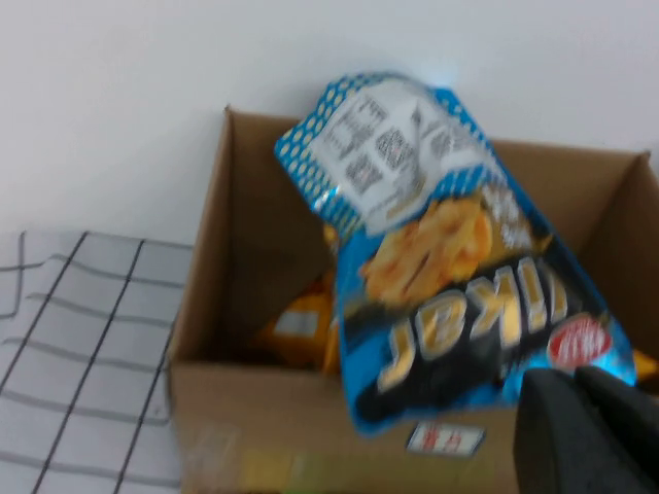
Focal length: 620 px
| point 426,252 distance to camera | 30 cm |
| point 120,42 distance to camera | 40 cm |
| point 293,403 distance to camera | 30 cm |
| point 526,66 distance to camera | 42 cm |
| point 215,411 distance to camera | 30 cm |
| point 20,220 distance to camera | 53 cm |
